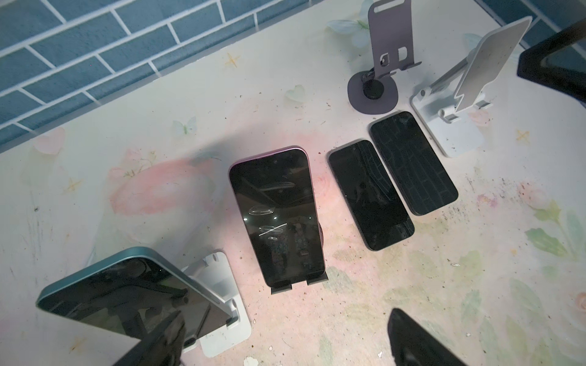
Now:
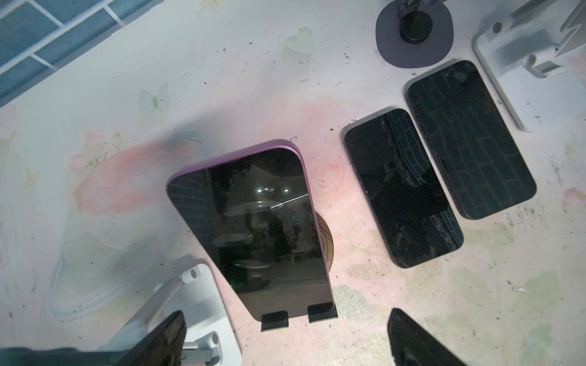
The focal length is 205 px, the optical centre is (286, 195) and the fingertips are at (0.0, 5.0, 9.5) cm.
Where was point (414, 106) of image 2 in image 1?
[375, 139]
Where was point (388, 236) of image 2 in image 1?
[363, 228]
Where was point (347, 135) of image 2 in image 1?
[330, 157]
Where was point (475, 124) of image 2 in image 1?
[416, 152]
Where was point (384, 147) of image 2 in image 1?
[356, 166]
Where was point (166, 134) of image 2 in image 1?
[193, 153]
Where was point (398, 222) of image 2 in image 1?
[369, 217]
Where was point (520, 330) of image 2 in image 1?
[459, 294]
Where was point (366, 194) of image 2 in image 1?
[345, 197]
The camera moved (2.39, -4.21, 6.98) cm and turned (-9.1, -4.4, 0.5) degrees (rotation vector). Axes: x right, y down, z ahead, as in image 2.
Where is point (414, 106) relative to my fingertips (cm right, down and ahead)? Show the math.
Same point in image 1: (375, 139)
Lens distortion: small
Corrected for the turn = (375, 139) rotated by (9.1, 4.4, -0.5) degrees = (400, 98)
Parallax in x = 400 - 414 = -14 px
Pixels from centre = 400 - 286 = 114 px
Depth = (focal length * move right - pixels from centre * move ahead) / parallax = (205 * 2.39 - 114 * 6.98) / (-14) = (489.95 - 795.72) / (-14) = -305.77 / (-14) = 21.8 cm
Right of the camera: about 13.6 cm
Down from the camera: about -9.0 cm
From the fingertips = (right, down, depth) - fingertips = (13.6, -9.0, 21.8) - (0.0, 5.0, 9.5) = (13.6, -14.0, 12.3) cm
Between the fingers? no
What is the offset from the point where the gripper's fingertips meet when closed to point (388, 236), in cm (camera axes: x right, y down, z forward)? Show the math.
Same point in image 1: (363, 228)
Lens distortion: small
Corrected for the turn = (363, 228) rotated by (9.1, 4.4, -0.5) degrees = (381, 195)
Parallax in y = 195 - 236 = -41 px
Pixels from centre = 195 - 195 = 0 px
Depth = (focal length * move down - pixels from centre * move ahead) / parallax = (205 * (-4.21) - 0 * 6.98) / (-41) = (-863.05 - 0) / (-41) = -863.05 / (-41) = 21.0 cm
Right of the camera: about 10.5 cm
Down from the camera: about 3.9 cm
From the fingertips = (right, down, depth) - fingertips = (10.5, 3.9, 21.0) - (0.0, 5.0, 9.5) = (10.5, -1.1, 11.5) cm
Between the fingers? no
